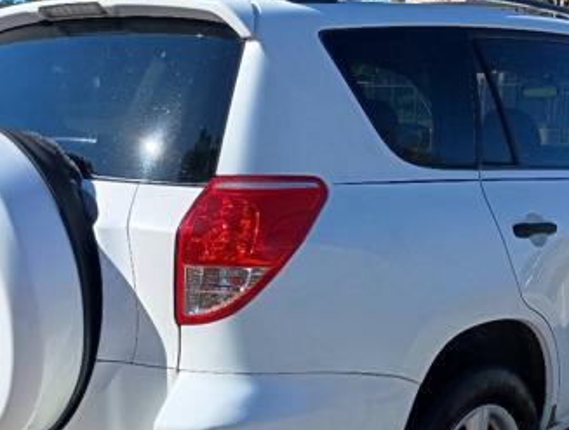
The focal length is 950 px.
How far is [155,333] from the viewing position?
2389 mm

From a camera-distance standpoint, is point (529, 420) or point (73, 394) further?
point (529, 420)

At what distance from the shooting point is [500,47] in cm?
336

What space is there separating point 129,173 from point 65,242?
0.26 metres

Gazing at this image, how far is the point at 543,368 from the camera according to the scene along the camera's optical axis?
326 centimetres

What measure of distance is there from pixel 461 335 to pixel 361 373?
53 cm

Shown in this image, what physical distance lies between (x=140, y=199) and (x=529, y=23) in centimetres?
181

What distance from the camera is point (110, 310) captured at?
96.3 inches

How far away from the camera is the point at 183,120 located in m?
2.53

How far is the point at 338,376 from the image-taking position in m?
2.44

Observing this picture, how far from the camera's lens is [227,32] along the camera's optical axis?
2.59 m

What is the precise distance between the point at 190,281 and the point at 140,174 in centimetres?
34

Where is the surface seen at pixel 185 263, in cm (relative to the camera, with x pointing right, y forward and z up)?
(-24, 235, -12)

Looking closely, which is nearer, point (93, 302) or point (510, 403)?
point (93, 302)

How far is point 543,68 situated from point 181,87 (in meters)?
1.61

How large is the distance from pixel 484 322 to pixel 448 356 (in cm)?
16

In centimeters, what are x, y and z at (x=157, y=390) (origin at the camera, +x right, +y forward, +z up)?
(-31, 239, -44)

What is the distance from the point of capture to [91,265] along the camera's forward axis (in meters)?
2.45

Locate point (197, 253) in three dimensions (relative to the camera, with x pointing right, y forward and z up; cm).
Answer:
(-21, 235, -9)

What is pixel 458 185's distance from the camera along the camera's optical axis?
2895 mm
